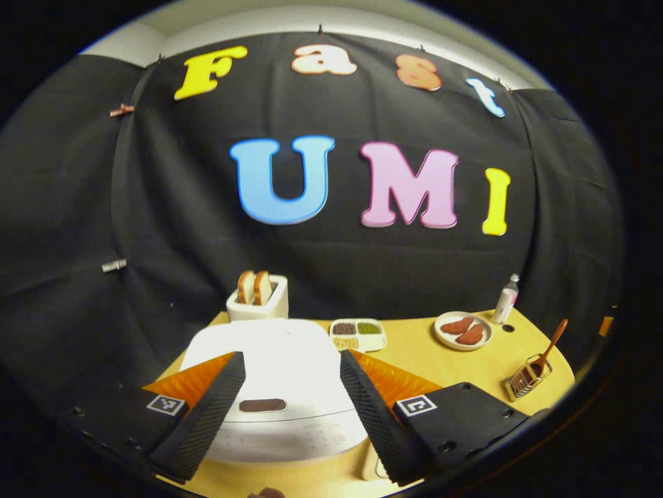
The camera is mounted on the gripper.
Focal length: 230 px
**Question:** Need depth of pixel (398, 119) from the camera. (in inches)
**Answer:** Approximately 23.6 in

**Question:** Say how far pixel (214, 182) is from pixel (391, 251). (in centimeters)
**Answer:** Approximately 64.6 cm

